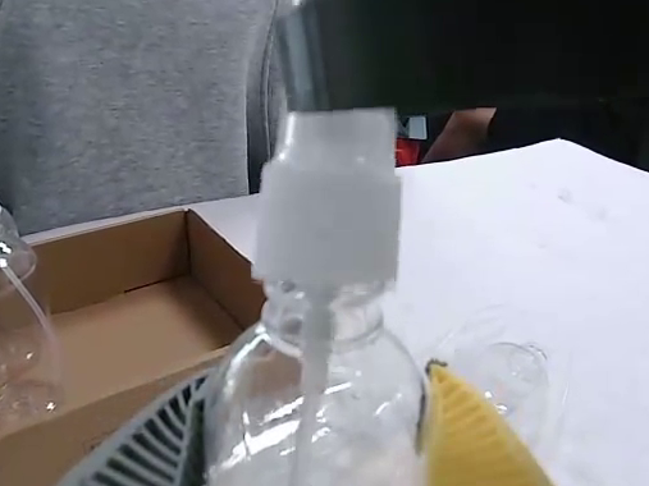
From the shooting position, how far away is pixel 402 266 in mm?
447

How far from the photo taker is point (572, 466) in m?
0.28

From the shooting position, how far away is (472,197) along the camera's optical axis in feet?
1.87

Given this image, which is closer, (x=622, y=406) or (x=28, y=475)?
(x=28, y=475)

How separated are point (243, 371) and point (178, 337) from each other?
0.870 ft

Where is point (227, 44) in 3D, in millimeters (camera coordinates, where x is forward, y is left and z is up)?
(458, 77, 157)

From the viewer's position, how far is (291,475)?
0.326 feet

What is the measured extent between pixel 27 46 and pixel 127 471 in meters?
0.38

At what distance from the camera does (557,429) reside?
1.001 ft

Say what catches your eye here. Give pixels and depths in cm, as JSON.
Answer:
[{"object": "bottle", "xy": [311, 434], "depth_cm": 9.9}]

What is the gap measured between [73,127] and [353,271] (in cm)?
39.3

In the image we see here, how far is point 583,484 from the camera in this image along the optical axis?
0.28 meters

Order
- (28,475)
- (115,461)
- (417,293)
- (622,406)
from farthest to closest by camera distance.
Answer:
(417,293) → (622,406) → (28,475) → (115,461)

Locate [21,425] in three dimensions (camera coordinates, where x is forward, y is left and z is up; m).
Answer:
(0.224, 0.121, -0.073)

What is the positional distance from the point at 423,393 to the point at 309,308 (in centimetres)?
3.0

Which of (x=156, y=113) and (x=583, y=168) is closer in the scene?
(x=156, y=113)

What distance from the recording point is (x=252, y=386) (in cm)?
10.2

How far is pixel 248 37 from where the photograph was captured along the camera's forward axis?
1.539ft
